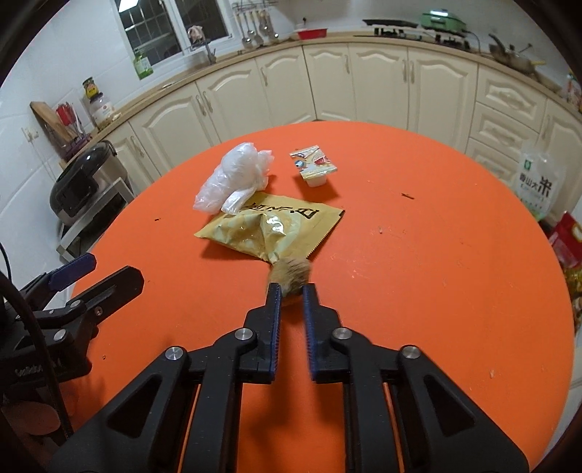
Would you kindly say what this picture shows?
It shows a black gripper reaching over an orange table with a few wrappers and small items on it, in a kitchen.

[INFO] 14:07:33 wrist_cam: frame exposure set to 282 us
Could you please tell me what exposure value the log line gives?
282 us

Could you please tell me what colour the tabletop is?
The tabletop is orange.

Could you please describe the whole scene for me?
A black two-fingered gripper extends over a rounded orange table holding a crumpled gold wrapper, a crumpled whitish piece of plastic or tissue, and a small white cup-like container. Behind the table are white kitchen cabinets with a long countertop, a window and some hanging utensils. A dark appliance stands on the left side.

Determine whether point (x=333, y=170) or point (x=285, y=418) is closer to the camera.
point (x=285, y=418)

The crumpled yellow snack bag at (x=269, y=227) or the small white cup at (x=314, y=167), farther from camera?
the small white cup

